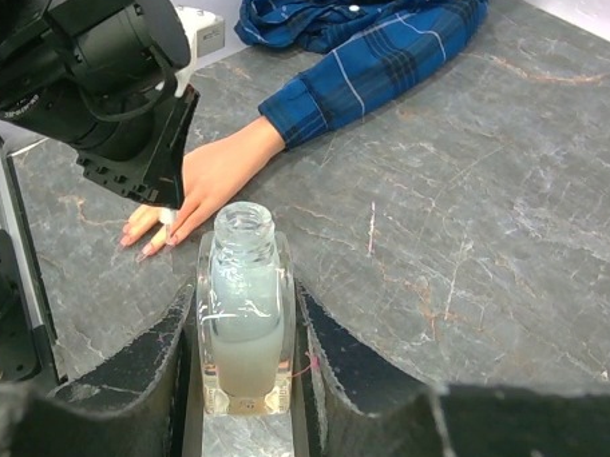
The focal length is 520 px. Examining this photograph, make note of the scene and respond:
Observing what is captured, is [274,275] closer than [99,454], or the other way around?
[99,454]

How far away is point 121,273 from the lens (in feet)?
1.685

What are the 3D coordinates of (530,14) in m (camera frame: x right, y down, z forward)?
(0.295, -0.282, 0.707)

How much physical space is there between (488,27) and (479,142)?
222mm

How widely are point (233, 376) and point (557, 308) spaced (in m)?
0.404

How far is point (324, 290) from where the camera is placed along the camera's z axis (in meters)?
0.475

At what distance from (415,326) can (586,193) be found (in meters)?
0.217

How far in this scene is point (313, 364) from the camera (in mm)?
97

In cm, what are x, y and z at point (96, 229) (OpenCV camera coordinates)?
(-22.8, 0.1, 55.5)

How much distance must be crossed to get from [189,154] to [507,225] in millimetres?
330

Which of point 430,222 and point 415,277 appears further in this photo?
point 430,222

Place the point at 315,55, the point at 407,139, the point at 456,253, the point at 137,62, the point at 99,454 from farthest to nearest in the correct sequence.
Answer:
the point at 315,55 → the point at 407,139 → the point at 456,253 → the point at 137,62 → the point at 99,454

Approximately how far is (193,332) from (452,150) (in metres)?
0.498

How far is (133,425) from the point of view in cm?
3.3

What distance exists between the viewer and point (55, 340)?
47.3 cm

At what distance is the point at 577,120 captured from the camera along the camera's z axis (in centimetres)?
57.3

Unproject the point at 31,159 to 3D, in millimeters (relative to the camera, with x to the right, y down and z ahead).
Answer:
(-355, -89, 645)

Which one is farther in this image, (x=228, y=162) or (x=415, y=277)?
(x=228, y=162)

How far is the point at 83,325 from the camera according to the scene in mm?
480

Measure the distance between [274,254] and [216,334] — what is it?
0.021m

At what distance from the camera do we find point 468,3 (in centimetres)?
64.7

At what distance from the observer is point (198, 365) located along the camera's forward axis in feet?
0.304

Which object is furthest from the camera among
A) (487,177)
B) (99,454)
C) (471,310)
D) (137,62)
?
(487,177)
